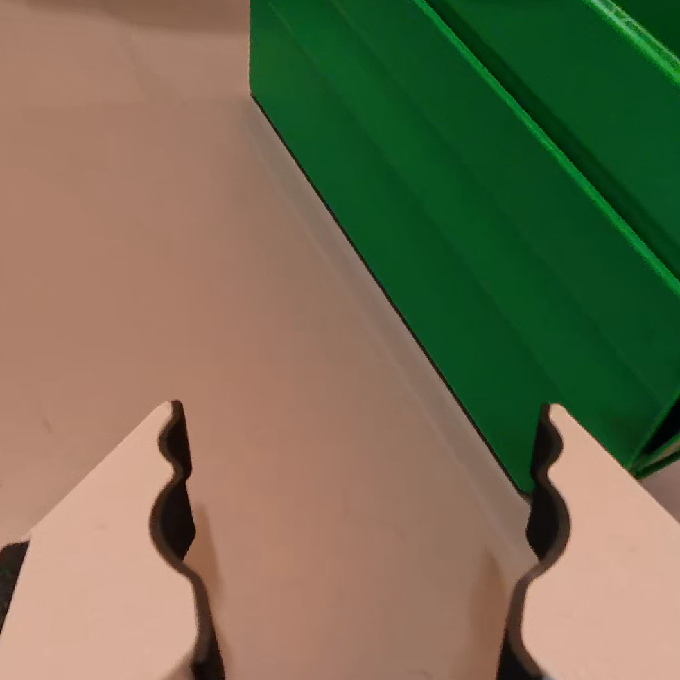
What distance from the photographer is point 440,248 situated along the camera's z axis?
222 mm

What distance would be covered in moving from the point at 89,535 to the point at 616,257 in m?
0.14

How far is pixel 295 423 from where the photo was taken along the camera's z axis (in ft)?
0.68

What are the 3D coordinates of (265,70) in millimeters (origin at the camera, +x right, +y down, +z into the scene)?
(-37, -127, 317)

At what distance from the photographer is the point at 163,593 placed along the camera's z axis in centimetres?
7.5

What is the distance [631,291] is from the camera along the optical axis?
14.9 centimetres

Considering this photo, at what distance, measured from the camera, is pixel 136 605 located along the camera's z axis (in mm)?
73

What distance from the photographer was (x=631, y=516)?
0.09m

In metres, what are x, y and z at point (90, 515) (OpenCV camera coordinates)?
(-0.042, 0.030, 0.092)

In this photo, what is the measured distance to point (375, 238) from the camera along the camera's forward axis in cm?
26.2

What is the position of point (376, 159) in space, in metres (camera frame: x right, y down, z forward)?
(0.015, -0.068, 0.246)

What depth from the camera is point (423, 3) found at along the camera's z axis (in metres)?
0.20

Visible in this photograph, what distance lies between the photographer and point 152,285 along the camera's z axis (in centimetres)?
23.4
